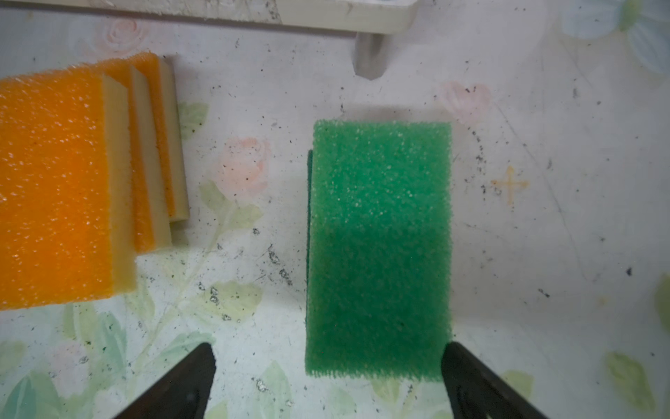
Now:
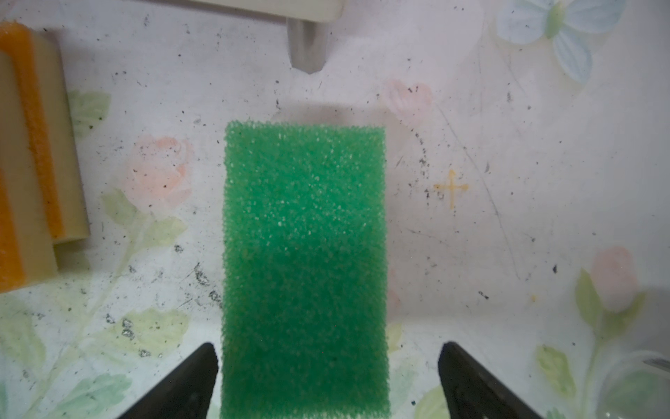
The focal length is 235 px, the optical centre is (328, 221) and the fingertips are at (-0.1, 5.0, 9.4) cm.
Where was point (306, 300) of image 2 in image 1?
[378, 270]
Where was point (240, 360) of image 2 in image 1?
[322, 315]
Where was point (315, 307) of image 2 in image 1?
[386, 277]
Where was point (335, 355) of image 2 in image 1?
[403, 320]
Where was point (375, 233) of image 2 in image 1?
[441, 215]
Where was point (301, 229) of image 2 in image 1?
[374, 210]
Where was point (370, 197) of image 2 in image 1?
[436, 184]
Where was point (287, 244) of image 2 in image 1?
[362, 222]
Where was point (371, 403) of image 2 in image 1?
[434, 368]
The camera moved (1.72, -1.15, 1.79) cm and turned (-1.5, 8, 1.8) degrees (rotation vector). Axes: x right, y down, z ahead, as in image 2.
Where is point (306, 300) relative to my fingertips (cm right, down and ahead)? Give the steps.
Match in image 1: (378, 270)
Lens distortion: small
With the camera's turn undone = (378, 270) rotated by (1.5, -8, -1.8) degrees = (346, 262)
Disparity in x = 346 − 306 = 40 px
Pixels from centre = 346 − 328 = 18 px
Depth = (focal length × move right − pixels from centre × move ahead) ÷ disparity = (235 × 1.72 − 18 × 1.79) ÷ 40 = (404.2 − 32.22) ÷ 40 = 371.98 ÷ 40 = 9.3 cm
Right of the camera ≈ -0.9 cm
Down from the camera ≈ 2.9 cm
Offset = (right, down, depth) − fingertips = (-0.9, 2.9, 9.3) − (-0.1, 5.0, 9.4) = (-0.8, -2.1, -0.1) cm
Between the fingers? no
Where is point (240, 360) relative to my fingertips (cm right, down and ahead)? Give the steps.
Match in image 1: (322, 315)
Lens distortion: small
With the camera's turn undone = (322, 315) rotated by (1.5, -8, -1.8) degrees = (292, 310)
Disparity in x = 292 − 240 = 52 px
Pixels from centre = 292 − 328 = -36 px
Depth = (focal length × move right − pixels from centre × move ahead) ÷ disparity = (235 × 1.72 − (-36) × 1.79) ÷ 52 = (404.2 − (-64.44)) ÷ 52 = 468.64 ÷ 52 = 9.0 cm
Right of the camera ≈ -3.4 cm
Down from the camera ≈ 5.0 cm
Offset = (right, down, depth) − fingertips = (-3.4, 5.0, 9.0) − (-0.1, 5.0, 9.4) = (-3.3, 0.0, -0.4) cm
Between the fingers? maybe
